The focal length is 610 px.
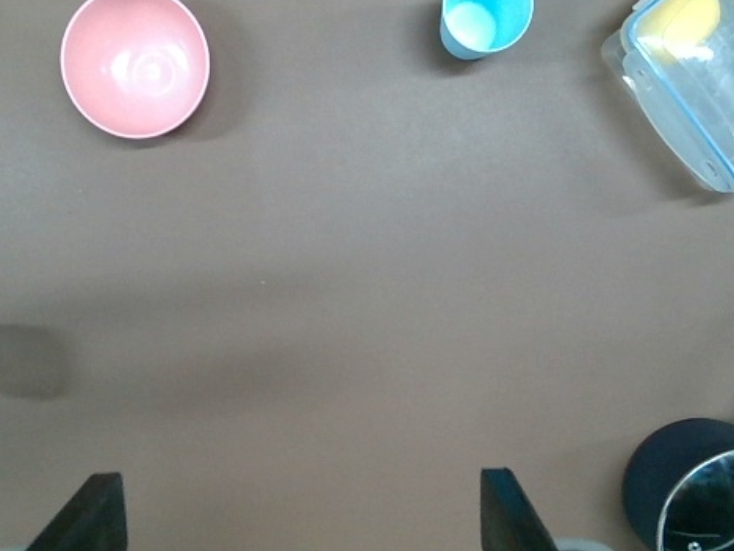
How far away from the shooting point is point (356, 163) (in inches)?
23.55

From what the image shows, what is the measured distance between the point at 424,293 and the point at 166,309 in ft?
0.866

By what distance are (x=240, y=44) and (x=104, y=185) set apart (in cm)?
19.5

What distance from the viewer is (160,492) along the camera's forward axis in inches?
25.27

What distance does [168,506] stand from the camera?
0.644 m

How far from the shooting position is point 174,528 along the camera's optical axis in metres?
0.648

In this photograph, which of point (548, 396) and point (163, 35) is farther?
point (548, 396)

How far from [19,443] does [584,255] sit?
62.1 centimetres

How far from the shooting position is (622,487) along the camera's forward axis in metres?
0.658

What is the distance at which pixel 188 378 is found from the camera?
0.625 m

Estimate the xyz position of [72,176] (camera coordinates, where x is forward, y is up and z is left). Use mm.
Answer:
(591, 100, 295)

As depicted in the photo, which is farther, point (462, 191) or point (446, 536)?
point (446, 536)

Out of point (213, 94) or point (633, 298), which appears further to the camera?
point (633, 298)

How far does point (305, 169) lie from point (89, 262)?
239mm

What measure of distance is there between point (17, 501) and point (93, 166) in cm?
37.0

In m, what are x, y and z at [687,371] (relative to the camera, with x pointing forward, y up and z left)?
(0.640, -0.100, -0.333)

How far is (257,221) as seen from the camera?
0.603 meters

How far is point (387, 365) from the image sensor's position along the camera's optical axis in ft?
2.063

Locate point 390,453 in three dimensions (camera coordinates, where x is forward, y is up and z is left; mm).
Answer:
(643, -186, -24)

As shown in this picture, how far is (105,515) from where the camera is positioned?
0.137 meters

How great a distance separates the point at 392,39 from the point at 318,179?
15.3 cm
